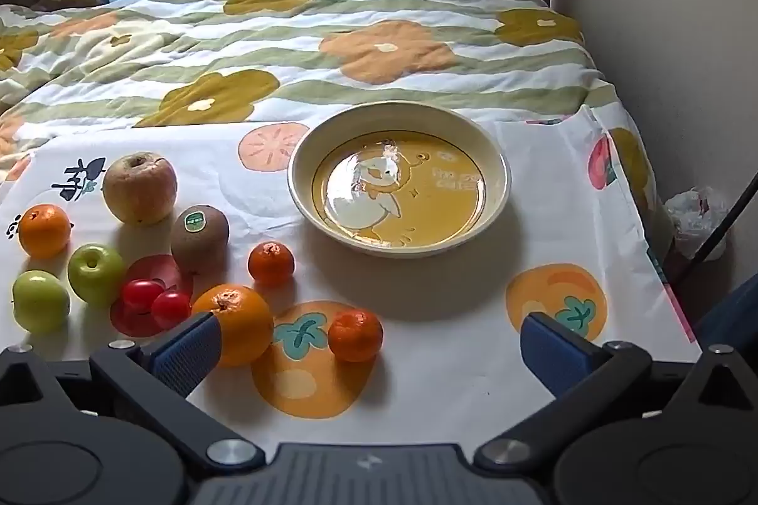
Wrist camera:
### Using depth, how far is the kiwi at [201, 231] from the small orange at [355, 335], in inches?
Approx. 6.1 inches

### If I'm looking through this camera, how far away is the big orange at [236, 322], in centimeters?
Approx. 30.0 centimeters

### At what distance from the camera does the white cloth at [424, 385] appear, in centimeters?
Approx. 31.3 centimeters

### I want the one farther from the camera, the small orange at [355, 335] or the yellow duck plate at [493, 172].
The yellow duck plate

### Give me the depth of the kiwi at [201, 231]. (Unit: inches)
Approx. 14.5 inches

